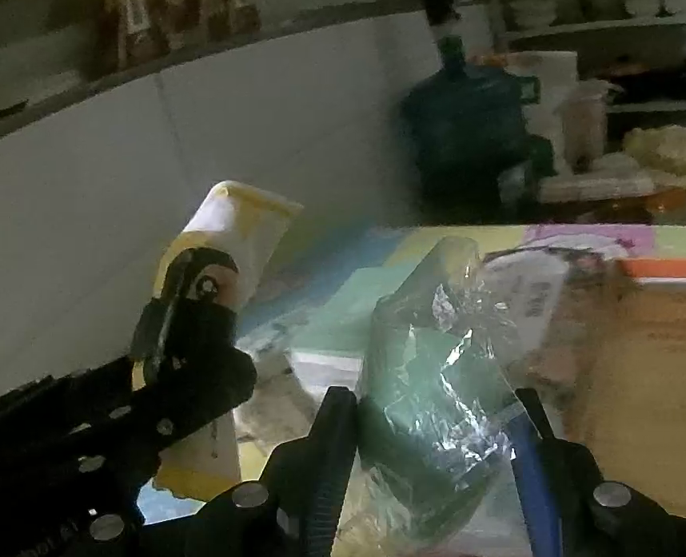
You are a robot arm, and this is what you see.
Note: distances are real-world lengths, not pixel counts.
Work out how far point (233, 518) is from point (78, 44). Round it.
about 62 cm
Point (29, 377) vs point (500, 541): how much deeper into the scene is the first? Round it.
about 25 cm
Ranking point (462, 275) and point (208, 328) by distance from the camera, which comes out farther?
point (208, 328)
